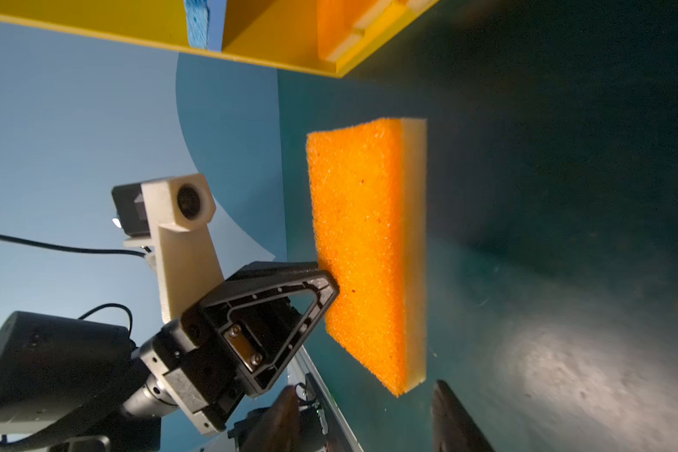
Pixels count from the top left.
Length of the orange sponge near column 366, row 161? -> 110 mm
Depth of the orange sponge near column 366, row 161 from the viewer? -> 117 mm
